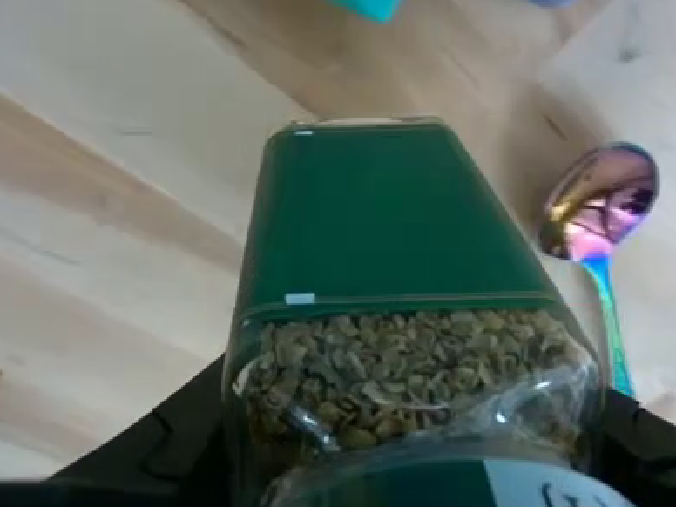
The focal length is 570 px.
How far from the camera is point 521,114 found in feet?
0.502

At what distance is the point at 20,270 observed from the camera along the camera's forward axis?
0.166m

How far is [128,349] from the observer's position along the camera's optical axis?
186 mm

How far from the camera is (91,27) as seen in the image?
0.429 feet

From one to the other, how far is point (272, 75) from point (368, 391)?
10.1 cm

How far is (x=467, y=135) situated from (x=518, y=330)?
3.82 inches

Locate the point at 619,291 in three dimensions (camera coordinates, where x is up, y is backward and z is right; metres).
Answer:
(-0.013, -0.192, 0.095)

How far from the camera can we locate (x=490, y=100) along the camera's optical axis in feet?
0.492

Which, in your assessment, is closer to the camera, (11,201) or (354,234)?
(354,234)

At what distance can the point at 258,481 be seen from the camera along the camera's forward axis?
6.6 cm

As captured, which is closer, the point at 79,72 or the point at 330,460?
the point at 330,460

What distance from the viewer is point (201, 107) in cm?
14.4

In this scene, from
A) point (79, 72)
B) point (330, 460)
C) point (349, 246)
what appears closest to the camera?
point (330, 460)

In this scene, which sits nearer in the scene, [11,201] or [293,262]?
[293,262]

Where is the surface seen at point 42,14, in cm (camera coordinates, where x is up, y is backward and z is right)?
(5.5, -12.8, -6.8)

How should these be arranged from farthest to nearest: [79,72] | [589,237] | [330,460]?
[589,237]
[79,72]
[330,460]

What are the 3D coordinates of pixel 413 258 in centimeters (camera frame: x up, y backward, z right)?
(-0.1, -8.0, 1.1)

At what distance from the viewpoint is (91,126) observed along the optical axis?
0.472 feet

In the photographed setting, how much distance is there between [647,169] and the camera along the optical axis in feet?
0.461

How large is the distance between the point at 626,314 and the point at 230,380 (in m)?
0.173

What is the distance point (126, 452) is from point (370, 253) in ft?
0.132

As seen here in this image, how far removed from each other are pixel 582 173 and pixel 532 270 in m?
0.088

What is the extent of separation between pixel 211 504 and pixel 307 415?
0.017 metres
